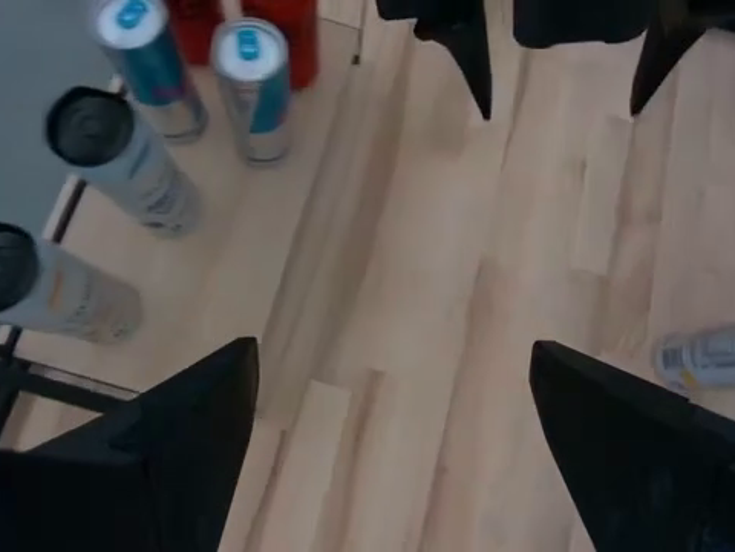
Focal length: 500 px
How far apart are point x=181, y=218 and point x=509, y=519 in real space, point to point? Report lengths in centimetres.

My estimate is 40.0 centimetres.

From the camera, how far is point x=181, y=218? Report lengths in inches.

Looks like 16.4 inches.

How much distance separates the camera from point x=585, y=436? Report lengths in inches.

3.5 inches, roughly.

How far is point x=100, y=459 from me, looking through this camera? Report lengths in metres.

0.055 metres or so.

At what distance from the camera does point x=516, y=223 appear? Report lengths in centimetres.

Roughly 52.9 centimetres.

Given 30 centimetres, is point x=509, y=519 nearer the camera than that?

no

